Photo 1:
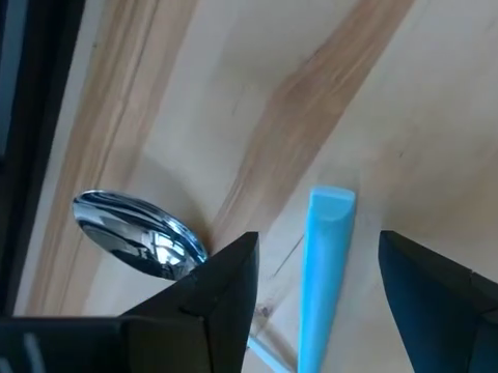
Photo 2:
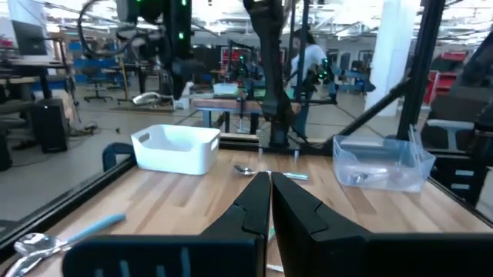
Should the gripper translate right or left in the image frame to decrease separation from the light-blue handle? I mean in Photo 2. left
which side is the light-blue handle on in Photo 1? right
